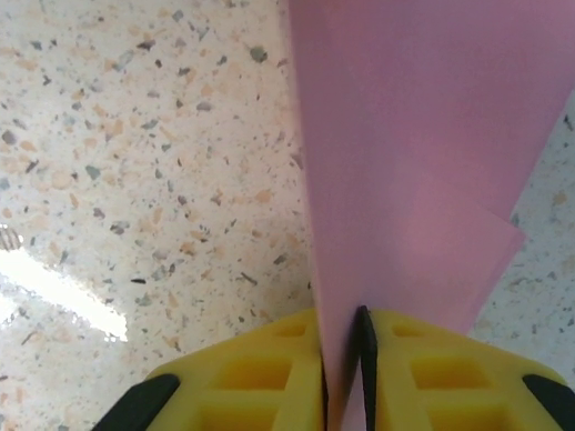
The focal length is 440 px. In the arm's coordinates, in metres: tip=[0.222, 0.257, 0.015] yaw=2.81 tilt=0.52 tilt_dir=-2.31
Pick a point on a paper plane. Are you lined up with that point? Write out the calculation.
Paper plane: at (452, 86)
Where the gripper would land: (348, 330)
Gap right in the image ≈ 0.027 m
Gap up in the image ≈ 0.055 m
Image right, in the arm's axes = (cos(yaw), sin(yaw)) = (cos(2.81), sin(2.81)) = (-0.946, 0.326)
Image up, in the arm's axes = (-sin(yaw), cos(yaw)) = (-0.326, -0.946)
Move = gap right × image right + gap up × image up = 0.027 × (-0.946, 0.326) + 0.055 × (-0.326, -0.946) = (-0.043, -0.043) m
Goal = tip + move = (0.222, 0.257) + (-0.043, -0.043) = (0.179, 0.214) m
Length of the move = √((-0.043)² + (-0.043)²) = 0.061 m
Lined up (within 0.02 m)? 0.061 ≥ 0.02, so no
